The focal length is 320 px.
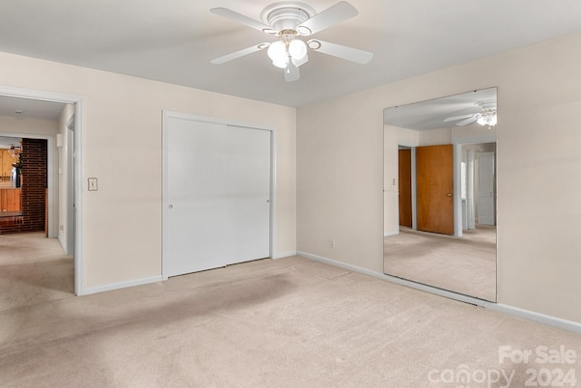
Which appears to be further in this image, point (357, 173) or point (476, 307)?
point (357, 173)

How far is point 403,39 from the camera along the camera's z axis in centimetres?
260

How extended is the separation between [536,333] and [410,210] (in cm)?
164

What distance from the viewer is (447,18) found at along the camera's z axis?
2273mm

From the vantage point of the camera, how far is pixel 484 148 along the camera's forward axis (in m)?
3.08

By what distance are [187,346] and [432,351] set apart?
172 cm

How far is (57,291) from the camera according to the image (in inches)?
134

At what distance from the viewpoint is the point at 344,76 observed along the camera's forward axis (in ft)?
11.5

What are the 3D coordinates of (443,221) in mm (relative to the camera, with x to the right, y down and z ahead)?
(1699, 306, 3575)

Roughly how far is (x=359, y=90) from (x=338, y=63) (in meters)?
1.07

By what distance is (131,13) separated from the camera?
7.23ft

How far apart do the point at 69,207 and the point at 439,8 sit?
214 inches

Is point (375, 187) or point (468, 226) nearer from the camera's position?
point (468, 226)

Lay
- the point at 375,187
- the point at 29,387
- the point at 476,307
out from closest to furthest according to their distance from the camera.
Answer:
1. the point at 29,387
2. the point at 476,307
3. the point at 375,187

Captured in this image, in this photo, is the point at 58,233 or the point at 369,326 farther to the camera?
the point at 58,233

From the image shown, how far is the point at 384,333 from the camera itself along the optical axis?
2.49m

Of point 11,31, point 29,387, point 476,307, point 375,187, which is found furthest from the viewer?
point 375,187

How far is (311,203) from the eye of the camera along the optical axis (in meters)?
4.85

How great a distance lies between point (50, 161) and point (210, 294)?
5518 millimetres

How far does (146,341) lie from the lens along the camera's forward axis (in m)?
2.35

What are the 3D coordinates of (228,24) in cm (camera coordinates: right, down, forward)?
(-46, -125, 237)

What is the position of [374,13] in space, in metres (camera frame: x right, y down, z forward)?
(0.58, -1.23, 2.21)

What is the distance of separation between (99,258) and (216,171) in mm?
1680
